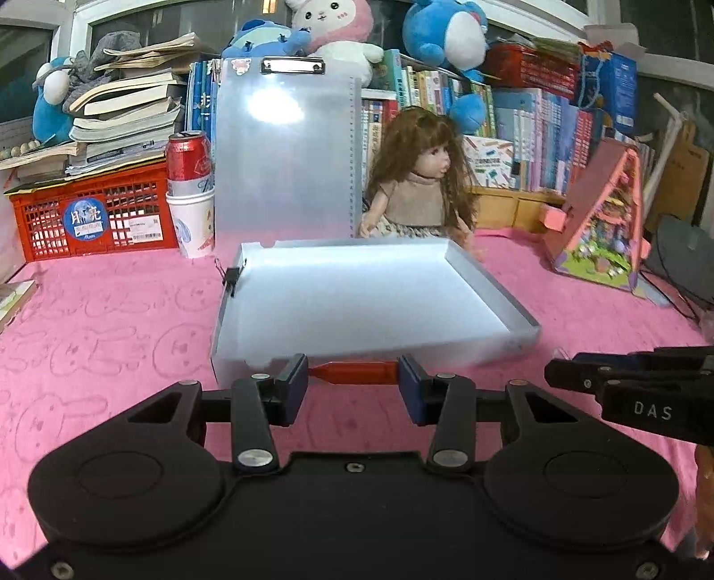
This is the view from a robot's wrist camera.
When you look at this picture and think about how far things are from the camera, which would you say is nearer, the shallow white box at (491, 286) or the doll at (424, 183)?
the shallow white box
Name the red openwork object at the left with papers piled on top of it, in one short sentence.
It is a plastic basket.
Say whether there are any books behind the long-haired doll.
Yes, there are books.
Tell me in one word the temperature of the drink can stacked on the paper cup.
Unknown
How far is the translucent clipboard at (286, 152) from me, looking through this camera?
~46.5 cm
